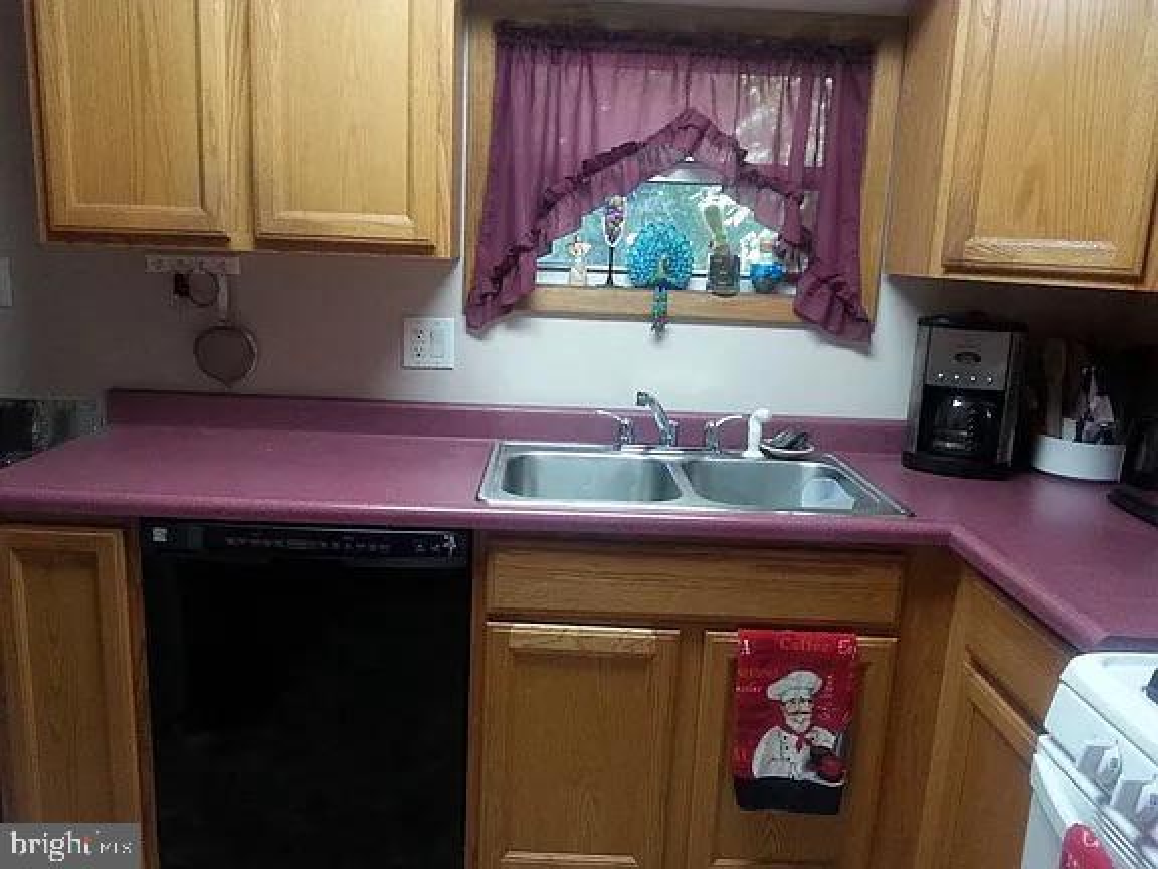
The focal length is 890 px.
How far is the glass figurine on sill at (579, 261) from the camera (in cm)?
207.4
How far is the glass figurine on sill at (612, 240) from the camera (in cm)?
205.7
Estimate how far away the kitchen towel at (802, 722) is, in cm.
160.6
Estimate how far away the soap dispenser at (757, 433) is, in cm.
201.6
